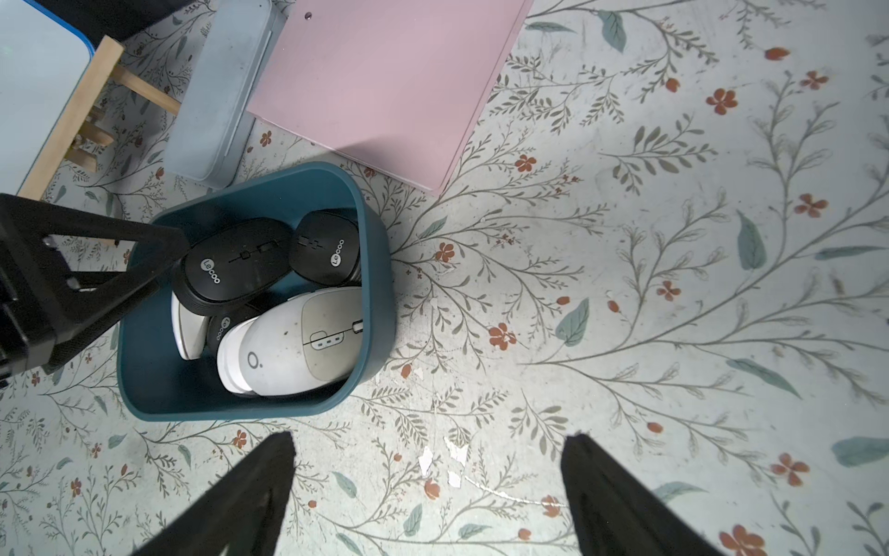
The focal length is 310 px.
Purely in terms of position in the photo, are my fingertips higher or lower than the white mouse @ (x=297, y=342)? lower
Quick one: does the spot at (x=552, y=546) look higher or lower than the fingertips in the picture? lower
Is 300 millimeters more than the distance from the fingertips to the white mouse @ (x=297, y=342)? yes
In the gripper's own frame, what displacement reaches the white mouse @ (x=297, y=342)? 90 millimeters to the left; 43 millimeters down; 103 millimeters forward
